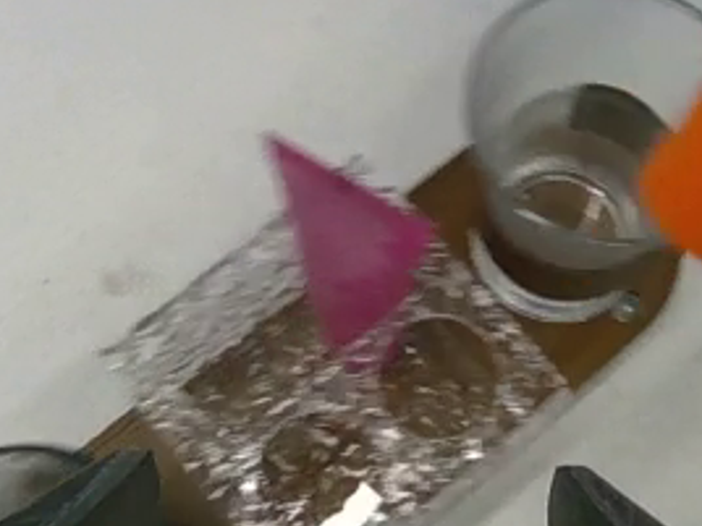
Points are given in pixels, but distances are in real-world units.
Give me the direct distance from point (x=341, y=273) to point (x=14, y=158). 22.1 centimeters
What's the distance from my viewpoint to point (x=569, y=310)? The camera is 36.5 centimeters from point (x=569, y=310).
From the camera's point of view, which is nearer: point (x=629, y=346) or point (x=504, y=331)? Point (x=504, y=331) is nearer.
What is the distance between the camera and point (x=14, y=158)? Its depth is about 44.7 centimeters.
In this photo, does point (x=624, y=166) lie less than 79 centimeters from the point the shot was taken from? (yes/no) yes
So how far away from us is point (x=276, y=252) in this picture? 31.3 centimeters.
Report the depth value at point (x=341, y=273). Around 28.3 centimeters.
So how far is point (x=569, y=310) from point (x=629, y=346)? approx 3.8 centimeters
